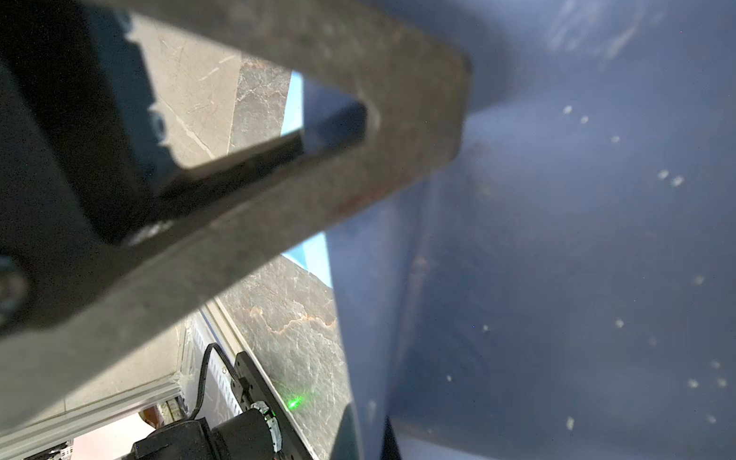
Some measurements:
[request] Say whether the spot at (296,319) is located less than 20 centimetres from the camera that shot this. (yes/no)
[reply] No.
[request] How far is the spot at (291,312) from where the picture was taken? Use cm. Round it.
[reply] 35 centimetres.
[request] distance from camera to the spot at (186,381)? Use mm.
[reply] 616 millimetres.
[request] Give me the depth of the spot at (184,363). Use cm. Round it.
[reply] 61 centimetres.
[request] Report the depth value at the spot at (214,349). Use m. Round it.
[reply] 0.48 metres.
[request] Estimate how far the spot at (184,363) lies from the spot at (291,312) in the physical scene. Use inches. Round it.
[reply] 16 inches.
